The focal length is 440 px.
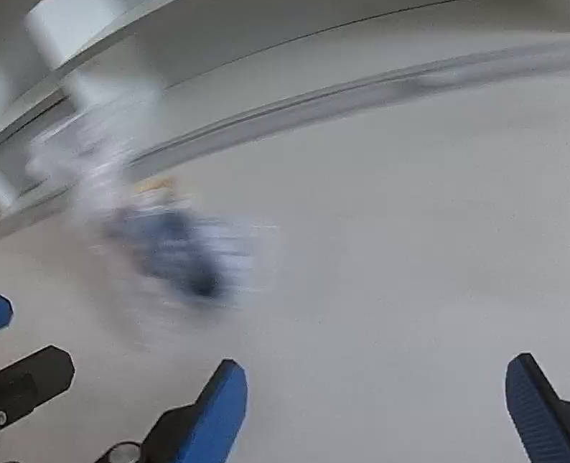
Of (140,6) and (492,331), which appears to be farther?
(140,6)

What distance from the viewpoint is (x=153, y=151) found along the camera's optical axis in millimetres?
424

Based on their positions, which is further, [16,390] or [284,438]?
[284,438]

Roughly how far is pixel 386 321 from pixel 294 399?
0.054 metres

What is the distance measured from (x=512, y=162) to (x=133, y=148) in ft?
1.254

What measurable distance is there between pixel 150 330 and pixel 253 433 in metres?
0.104

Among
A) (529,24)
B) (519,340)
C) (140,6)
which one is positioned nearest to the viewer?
(519,340)

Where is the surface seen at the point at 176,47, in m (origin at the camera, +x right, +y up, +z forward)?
(-0.145, 0.231, 0.515)

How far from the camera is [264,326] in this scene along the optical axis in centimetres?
21.7

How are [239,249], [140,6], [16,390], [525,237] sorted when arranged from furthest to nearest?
[140,6], [239,249], [525,237], [16,390]

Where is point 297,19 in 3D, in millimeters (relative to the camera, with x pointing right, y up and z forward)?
(5, 246, 471)

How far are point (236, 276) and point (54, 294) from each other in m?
0.194

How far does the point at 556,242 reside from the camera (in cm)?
17.5

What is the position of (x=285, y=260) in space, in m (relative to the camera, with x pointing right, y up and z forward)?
(0.000, -0.016, 0.242)

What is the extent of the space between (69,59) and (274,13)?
0.772 ft

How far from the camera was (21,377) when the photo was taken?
132 mm

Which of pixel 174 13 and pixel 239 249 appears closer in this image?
pixel 239 249

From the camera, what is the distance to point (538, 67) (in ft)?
0.899

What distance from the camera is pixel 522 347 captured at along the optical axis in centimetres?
15.1

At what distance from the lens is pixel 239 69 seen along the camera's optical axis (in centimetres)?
49.2

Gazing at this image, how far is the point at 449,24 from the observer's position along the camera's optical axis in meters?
0.376

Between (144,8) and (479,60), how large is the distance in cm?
32.4

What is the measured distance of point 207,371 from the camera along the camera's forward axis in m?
0.214
